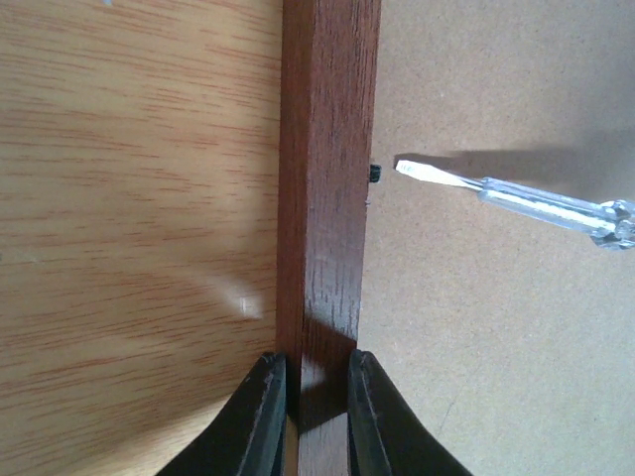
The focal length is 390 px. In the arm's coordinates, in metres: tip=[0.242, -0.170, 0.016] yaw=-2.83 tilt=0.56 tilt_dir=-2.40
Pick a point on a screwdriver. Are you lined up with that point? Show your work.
Screwdriver: pixel (607, 222)
Spot straight below the gripper: (301, 356)
Error right in the image ≈ 0.070 m
Error up in the image ≈ 0.035 m
Image right, in the arm's axes = (cos(yaw), sin(yaw)) = (cos(-2.83), sin(-2.83)) = (-0.952, -0.307)
Image up, in the arm's axes = (-sin(yaw), cos(yaw)) = (0.307, -0.952)
Move = error right × image right + error up × image up = 0.070 × (-0.952, -0.307) + 0.035 × (0.307, -0.952) = (-0.056, -0.055) m
New position = tip + move = (0.242, -0.170) + (-0.056, -0.055) = (0.186, -0.225) m
Distance to move = √((-0.056)² + (-0.055)²) = 0.078 m
Lined up (within 0.02 m)? 0.078 ≥ 0.02, so no
